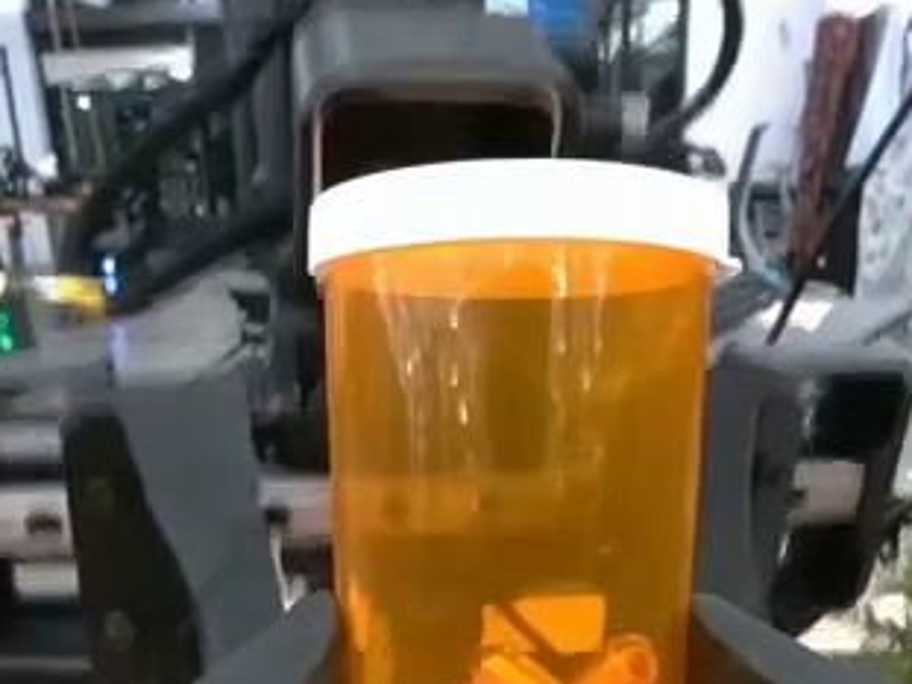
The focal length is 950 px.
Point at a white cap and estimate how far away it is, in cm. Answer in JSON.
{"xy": [453, 201], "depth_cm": 8.6}
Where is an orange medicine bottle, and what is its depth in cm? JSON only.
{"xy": [517, 274], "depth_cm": 8.5}
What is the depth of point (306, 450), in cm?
17.8
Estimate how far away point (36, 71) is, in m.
5.158
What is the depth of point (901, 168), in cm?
420.1
